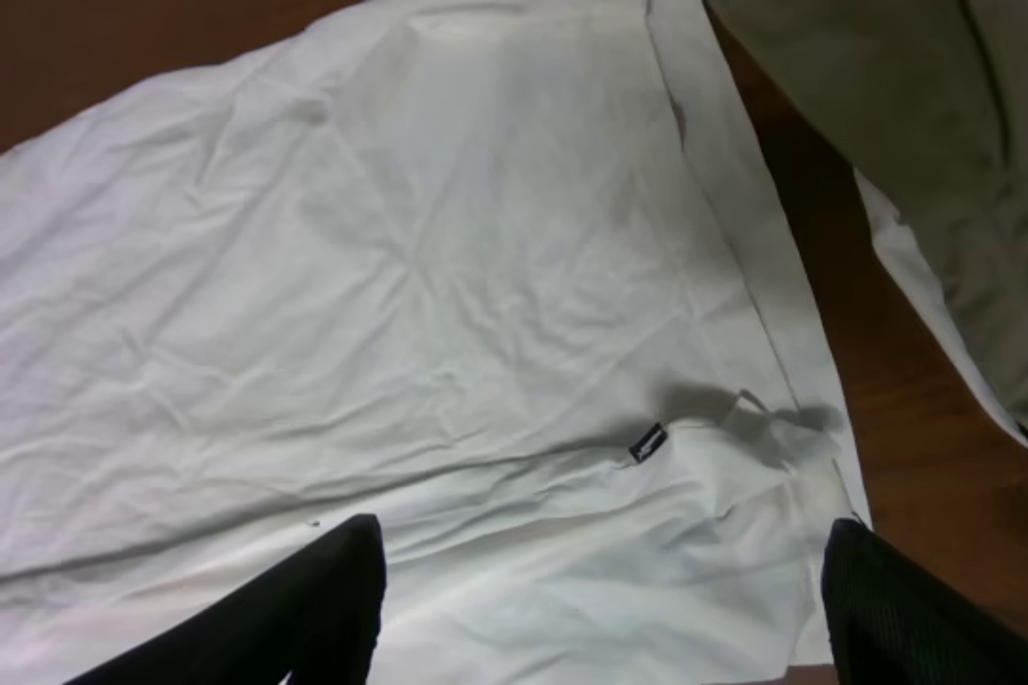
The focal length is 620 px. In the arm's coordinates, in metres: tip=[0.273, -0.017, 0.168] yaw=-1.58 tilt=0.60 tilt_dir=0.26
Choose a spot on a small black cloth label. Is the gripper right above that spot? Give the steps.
Small black cloth label: pixel (644, 448)
Spot straight below the gripper: (676, 479)
Offset right in the image ~ -0.013 m
Offset up in the image ~ 0.014 m
Image right, in the arm's axes = (cos(yaw), sin(yaw)) = (cos(-1.58), sin(-1.58)) = (-0.009, -1.000)
Image up, in the arm's axes = (-sin(yaw), cos(yaw)) = (1.000, -0.009)
Move = offset right * image right + offset up * image up = -0.013 * (-0.009, -1.000) + 0.014 * (1.000, -0.009) = (0.014, 0.013) m
New position = tip + move = (0.273, -0.017) + (0.014, 0.013) = (0.287, -0.004) m
Length of the move = sqrt(0.014**2 + 0.013**2) = 0.019 m
Lined up (within 0.02 m)? 0.019 < 0.02, so yes
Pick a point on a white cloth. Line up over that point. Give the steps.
White cloth: pixel (370, 274)
Spot straight below the gripper: (676, 479)
Offset right in the image ~ -0.151 m
Offset up in the image ~ 0.096 m
Image right, in the arm's axes = (cos(yaw), sin(yaw)) = (cos(-1.58), sin(-1.58)) = (-0.009, -1.000)
Image up, in the arm's axes = (-sin(yaw), cos(yaw)) = (1.000, -0.009)
Move = offset right * image right + offset up * image up = -0.151 * (-0.009, -1.000) + 0.096 * (1.000, -0.009) = (0.097, 0.150) m
New position = tip + move = (0.273, -0.017) + (0.097, 0.150) = (0.370, 0.133) m
Length of the move = sqrt(0.097**2 + 0.150**2) = 0.179 m
Lined up to begin with (within 0.02 m)? 0.179 >= 0.02, so no
